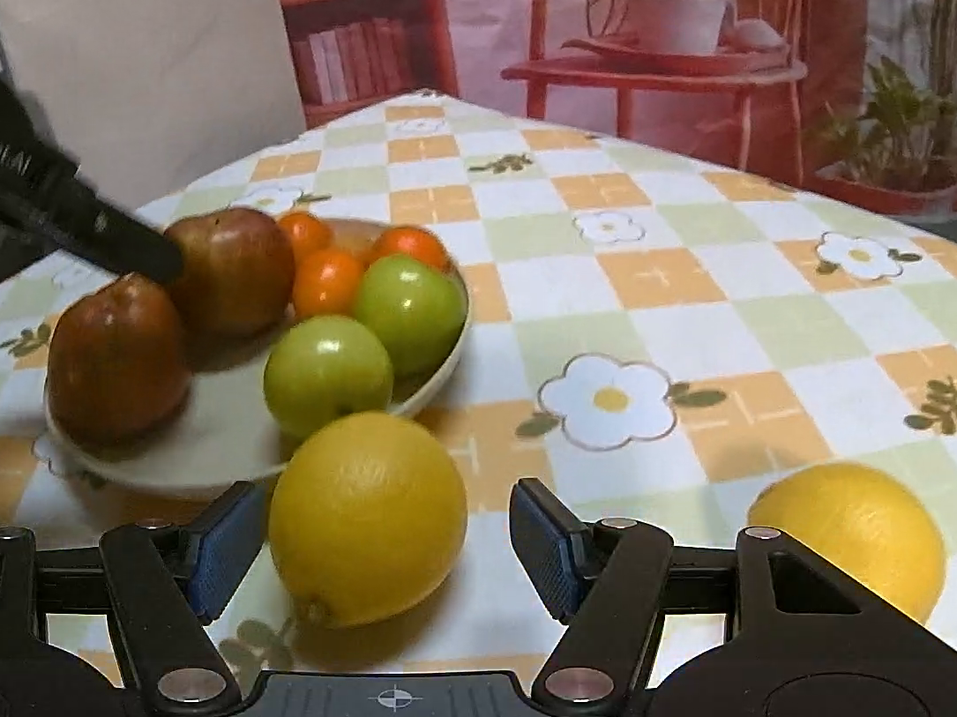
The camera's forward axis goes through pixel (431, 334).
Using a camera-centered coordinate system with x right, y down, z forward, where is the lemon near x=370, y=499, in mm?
-4, 40, 163

